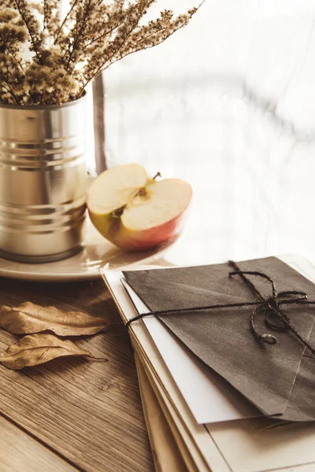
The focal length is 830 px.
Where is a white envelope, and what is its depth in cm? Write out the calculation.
Location: (194, 374)
Endpoints: (117, 274), (232, 418)
Span in pixels = sqrt((232 - 117)^2 + (418 - 274)^2) = 184 px
Real span ≈ 10.1 cm
Depth = focal length * real span / span in pixels = 830 * 10.1 / 184 = 45.6 cm
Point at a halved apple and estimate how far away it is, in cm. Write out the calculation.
Location: (137, 207)
Endpoints: (87, 200), (186, 212)
Span in pixels = sqrt((186 - 87)^2 + (212 - 200)^2) = 100 px
Real span ≈ 7.3 cm
Depth = focal length * real span / span in pixels = 830 * 7.3 / 100 = 60.6 cm
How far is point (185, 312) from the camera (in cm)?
50.8
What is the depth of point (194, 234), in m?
0.753
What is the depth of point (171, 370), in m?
0.461
